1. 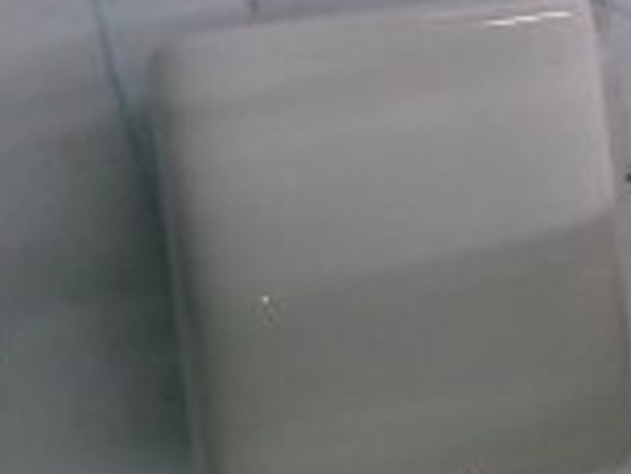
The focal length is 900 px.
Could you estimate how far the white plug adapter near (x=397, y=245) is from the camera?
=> 91 mm
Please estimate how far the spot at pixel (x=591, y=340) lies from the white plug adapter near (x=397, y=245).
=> 22 mm
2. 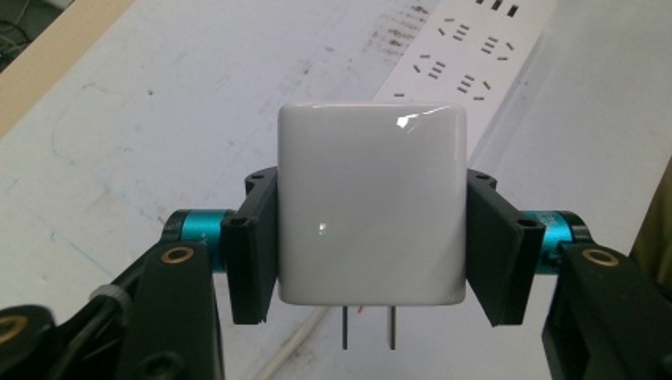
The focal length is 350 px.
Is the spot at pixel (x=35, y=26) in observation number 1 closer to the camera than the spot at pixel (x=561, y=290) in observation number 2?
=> no
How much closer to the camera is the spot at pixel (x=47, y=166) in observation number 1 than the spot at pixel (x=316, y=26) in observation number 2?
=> 216 mm
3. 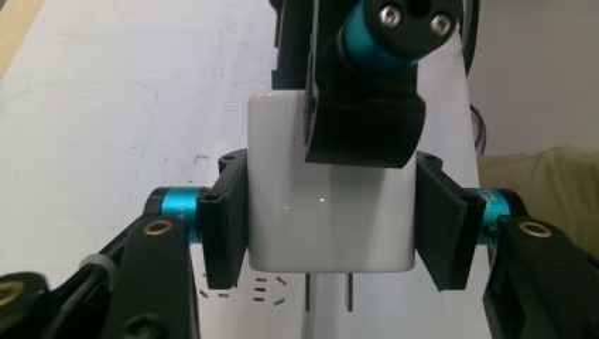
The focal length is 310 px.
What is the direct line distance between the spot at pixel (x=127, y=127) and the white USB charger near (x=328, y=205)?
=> 289 mm
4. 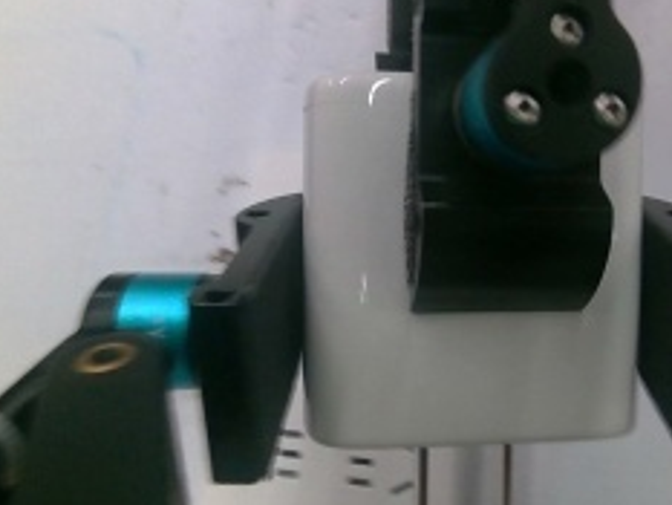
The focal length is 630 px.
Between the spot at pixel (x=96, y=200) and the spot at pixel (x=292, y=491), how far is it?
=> 169 mm
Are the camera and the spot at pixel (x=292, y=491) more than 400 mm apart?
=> no
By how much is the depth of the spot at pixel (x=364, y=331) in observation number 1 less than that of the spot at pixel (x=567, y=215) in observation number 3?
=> 244 mm
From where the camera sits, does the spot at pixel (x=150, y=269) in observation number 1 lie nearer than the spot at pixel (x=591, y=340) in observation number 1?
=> no
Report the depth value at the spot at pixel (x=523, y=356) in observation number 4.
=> 85 mm
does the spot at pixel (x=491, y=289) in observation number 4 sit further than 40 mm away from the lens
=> yes
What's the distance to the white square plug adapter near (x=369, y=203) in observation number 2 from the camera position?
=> 89 mm
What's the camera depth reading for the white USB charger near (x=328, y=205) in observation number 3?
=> 88 mm
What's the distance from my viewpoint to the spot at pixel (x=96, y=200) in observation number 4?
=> 303 mm
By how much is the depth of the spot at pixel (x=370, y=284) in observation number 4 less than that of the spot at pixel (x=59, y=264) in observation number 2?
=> 192 mm
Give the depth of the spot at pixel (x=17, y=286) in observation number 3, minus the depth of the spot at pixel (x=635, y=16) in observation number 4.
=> -189 mm
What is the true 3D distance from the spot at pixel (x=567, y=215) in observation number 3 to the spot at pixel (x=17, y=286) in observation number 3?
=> 447 mm
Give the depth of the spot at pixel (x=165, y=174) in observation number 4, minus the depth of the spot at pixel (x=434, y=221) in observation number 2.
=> 207 mm
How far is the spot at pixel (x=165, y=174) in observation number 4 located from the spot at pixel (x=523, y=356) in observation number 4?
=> 239 mm
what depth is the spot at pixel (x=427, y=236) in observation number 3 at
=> 86 mm
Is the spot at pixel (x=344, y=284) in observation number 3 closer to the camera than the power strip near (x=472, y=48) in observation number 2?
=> yes
